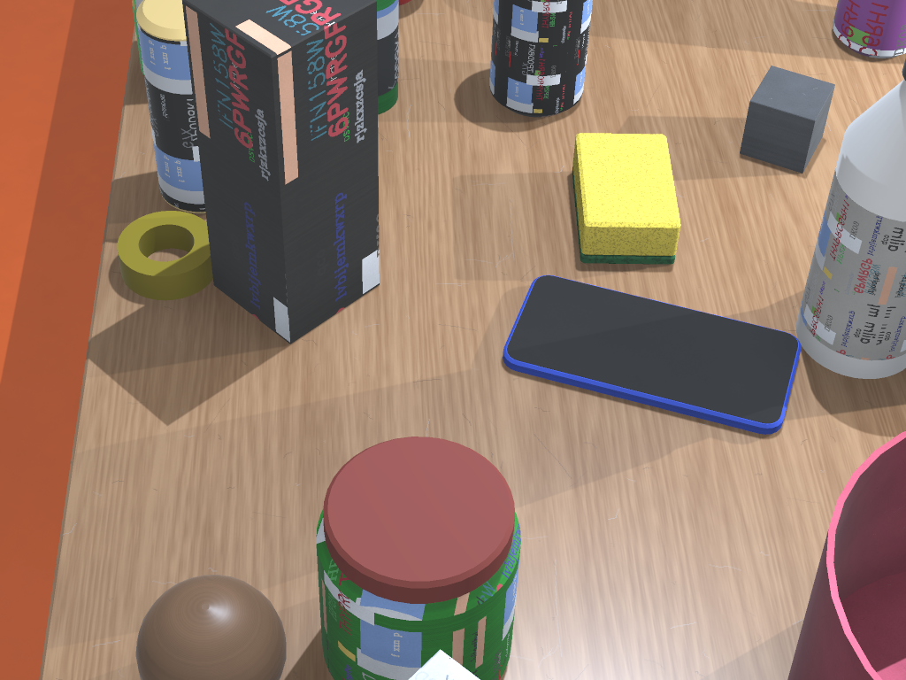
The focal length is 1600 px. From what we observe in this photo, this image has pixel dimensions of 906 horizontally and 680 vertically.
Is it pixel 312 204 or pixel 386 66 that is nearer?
pixel 312 204

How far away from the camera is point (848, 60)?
110.1cm

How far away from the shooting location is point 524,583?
0.79 m

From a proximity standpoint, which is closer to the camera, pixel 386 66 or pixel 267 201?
pixel 267 201

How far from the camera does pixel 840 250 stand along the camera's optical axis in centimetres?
84.1

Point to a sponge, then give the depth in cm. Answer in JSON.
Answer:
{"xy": [625, 199], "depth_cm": 94.3}

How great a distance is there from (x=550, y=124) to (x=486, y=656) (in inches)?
17.28

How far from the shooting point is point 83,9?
224.6 centimetres

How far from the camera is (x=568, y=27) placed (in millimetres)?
994

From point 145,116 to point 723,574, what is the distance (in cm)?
48.9

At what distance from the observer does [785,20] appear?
1132 millimetres

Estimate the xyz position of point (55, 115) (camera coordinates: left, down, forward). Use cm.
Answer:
(51.8, -29.2, 207.7)

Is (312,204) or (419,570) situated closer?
(419,570)

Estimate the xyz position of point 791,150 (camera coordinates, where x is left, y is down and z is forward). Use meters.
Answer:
(-0.213, -0.119, 1.006)

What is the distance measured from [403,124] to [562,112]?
0.342 ft

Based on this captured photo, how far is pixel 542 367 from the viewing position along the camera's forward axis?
34.58 inches

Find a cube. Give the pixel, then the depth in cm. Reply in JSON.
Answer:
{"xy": [786, 119], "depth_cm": 99.2}

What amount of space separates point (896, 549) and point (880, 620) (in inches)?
1.38

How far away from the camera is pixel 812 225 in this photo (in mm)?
980
